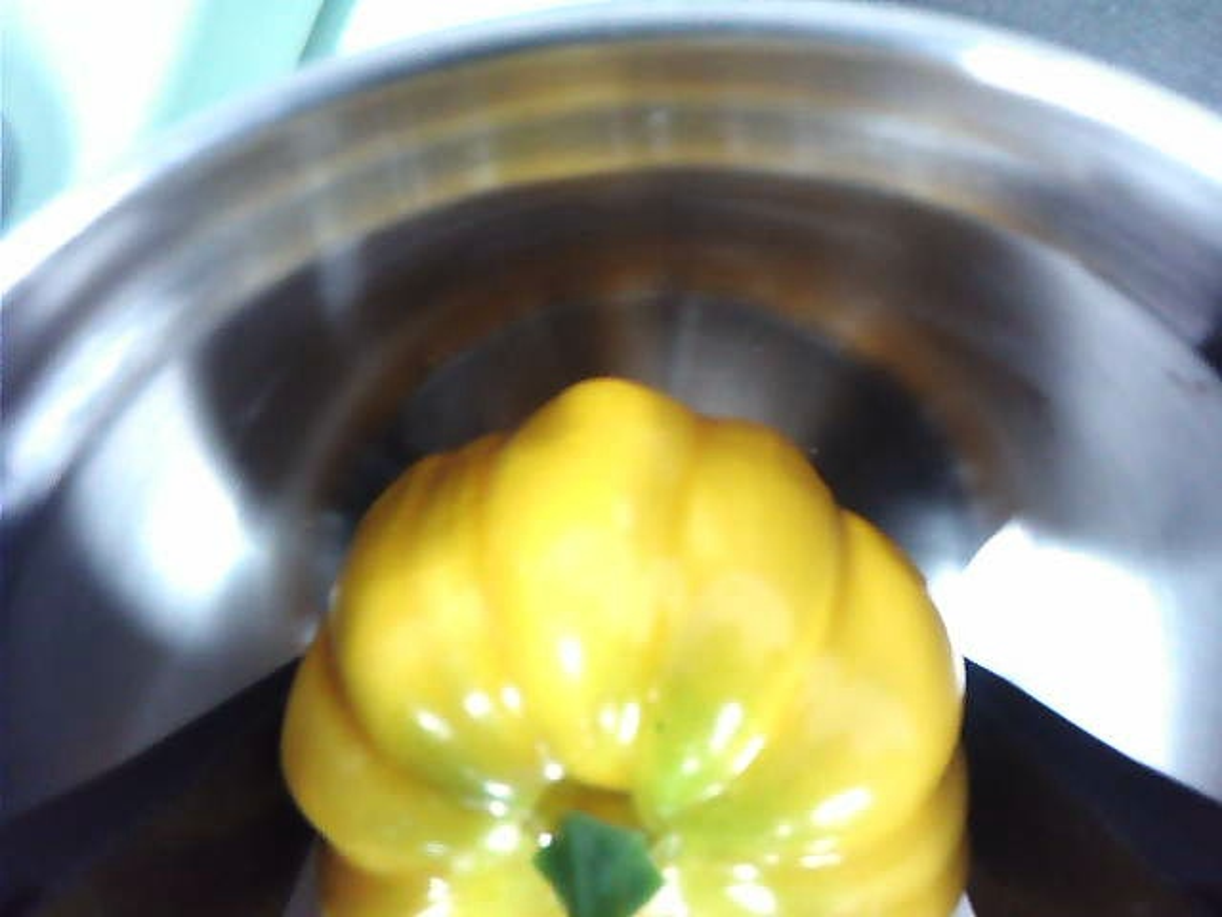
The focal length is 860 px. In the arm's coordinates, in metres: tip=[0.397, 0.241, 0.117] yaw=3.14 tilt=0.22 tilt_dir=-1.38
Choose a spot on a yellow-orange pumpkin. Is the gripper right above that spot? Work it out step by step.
Yellow-orange pumpkin: pixel (611, 575)
Going straight down, the gripper lands at: (633, 662)
Gap right in the image ~ -0.001 m
Gap up in the image ~ 0.027 m
Image right, in the arm's axes = (cos(yaw), sin(yaw)) = (cos(3.14), sin(3.14)) = (-1.000, 0.002)
Image up, in the arm's axes = (-sin(yaw), cos(yaw)) = (-0.002, -1.000)
Move = gap right * image right + gap up * image up = -0.001 * (-1.000, 0.002) + 0.027 * (-0.002, -1.000) = (0.001, -0.027) m
Goal = tip + move = (0.397, 0.241) + (0.001, -0.027) = (0.398, 0.214) m
Distance to move = sqrt(0.001**2 + (-0.027)**2) = 0.027 m
Lined up (within 0.02 m)? 0.027 >= 0.02, so no
